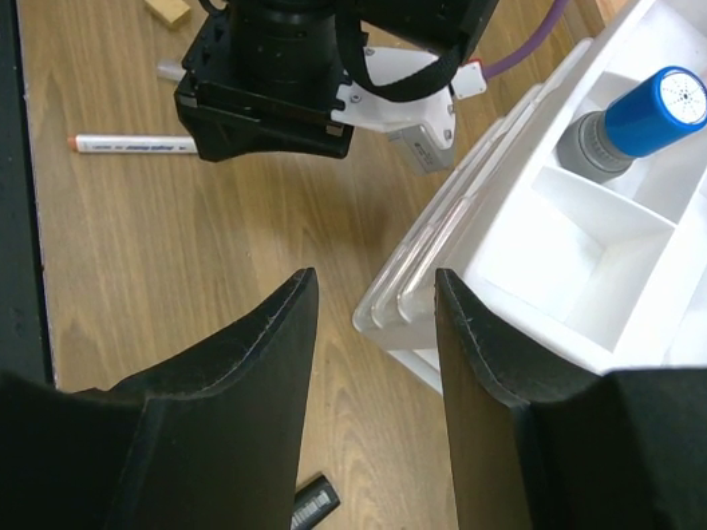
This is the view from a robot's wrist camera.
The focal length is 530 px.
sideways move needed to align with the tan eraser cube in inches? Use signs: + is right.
-7.0
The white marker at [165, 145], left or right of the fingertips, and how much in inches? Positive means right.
-6.6
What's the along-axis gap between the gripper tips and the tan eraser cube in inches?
12.6
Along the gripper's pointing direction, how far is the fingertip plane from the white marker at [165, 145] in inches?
8.5
